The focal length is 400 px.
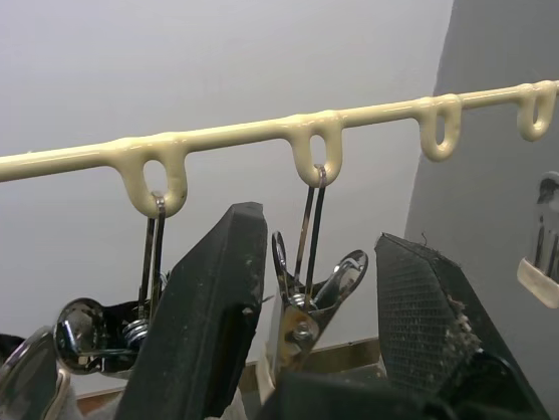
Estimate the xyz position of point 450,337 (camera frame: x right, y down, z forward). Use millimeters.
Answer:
(29, 22, 67)

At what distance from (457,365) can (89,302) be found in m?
0.098

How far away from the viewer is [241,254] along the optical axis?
3.03 inches

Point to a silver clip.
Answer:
(310, 311)

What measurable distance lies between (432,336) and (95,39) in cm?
71.1

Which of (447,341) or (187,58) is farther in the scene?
(187,58)

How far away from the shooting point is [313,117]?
11.4 cm

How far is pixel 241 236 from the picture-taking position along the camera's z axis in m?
0.082

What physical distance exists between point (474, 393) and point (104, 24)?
2.366ft

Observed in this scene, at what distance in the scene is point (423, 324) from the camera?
0.075m

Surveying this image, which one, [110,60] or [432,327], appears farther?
[110,60]

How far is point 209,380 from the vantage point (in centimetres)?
5.8

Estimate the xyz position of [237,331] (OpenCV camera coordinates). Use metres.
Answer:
(-0.007, 0.021, 0.068)

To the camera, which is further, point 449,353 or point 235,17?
point 235,17

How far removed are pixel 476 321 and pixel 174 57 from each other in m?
0.701

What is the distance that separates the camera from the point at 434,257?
83 millimetres

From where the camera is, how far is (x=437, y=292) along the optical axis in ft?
0.243

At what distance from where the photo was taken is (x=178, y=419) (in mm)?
51
